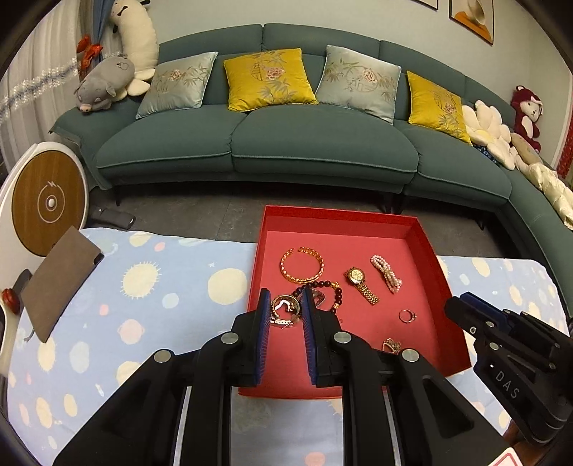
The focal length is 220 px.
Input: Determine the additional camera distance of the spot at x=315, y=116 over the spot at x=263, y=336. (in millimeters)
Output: ~708 mm
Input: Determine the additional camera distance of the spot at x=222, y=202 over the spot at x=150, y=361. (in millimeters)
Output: ~950 mm
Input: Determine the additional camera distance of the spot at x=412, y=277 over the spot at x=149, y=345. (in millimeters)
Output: ~84 mm
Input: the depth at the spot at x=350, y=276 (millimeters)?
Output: ~273 mm
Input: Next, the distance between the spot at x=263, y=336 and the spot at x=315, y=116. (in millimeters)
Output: ~900 mm
